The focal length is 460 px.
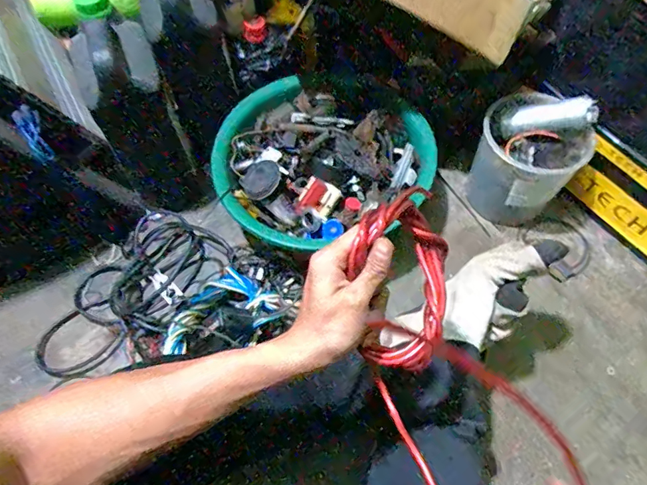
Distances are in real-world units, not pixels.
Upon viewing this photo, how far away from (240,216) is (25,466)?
0.462 meters

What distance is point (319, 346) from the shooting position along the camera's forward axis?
0.357m

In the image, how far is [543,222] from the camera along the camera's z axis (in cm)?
82.9

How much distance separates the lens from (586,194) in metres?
0.804

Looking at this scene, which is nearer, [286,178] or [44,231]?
[286,178]

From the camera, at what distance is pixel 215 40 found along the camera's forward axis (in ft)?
2.493

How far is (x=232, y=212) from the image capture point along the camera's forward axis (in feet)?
2.383

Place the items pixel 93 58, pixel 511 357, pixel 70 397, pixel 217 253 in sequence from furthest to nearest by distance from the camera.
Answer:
pixel 217 253, pixel 511 357, pixel 93 58, pixel 70 397

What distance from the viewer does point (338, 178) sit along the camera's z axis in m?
0.739

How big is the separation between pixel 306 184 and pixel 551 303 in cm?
43.4

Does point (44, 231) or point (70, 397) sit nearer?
point (70, 397)

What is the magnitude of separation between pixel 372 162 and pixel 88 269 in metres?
0.522

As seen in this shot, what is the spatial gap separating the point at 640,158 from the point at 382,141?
0.396 metres

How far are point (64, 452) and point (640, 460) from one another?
67.0 centimetres

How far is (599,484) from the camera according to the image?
60.8cm

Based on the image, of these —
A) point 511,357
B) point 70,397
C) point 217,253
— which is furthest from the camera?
point 217,253

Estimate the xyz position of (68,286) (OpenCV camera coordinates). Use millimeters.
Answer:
(-437, 75, 787)

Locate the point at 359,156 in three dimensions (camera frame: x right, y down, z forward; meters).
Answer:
(0.057, -0.138, 0.739)

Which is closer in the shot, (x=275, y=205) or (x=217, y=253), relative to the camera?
(x=275, y=205)

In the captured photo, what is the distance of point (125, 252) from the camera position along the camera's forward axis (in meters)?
0.803

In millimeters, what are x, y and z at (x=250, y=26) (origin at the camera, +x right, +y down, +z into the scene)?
(-124, -366, 776)

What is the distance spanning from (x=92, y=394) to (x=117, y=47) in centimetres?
49.8

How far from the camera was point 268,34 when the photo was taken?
31.33 inches
